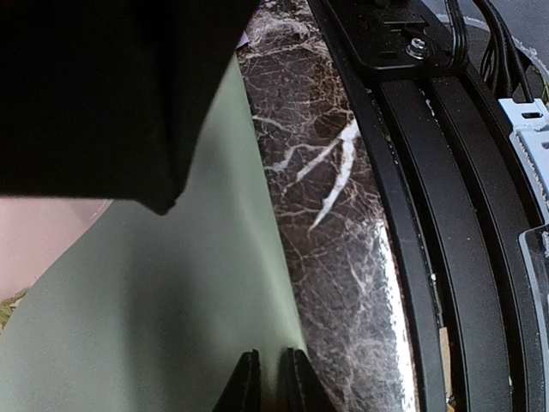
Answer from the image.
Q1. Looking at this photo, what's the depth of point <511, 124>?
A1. 4.5 in

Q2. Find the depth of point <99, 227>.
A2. 4.9 in

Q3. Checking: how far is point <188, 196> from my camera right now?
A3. 4.7 in

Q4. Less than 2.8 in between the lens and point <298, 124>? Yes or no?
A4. no

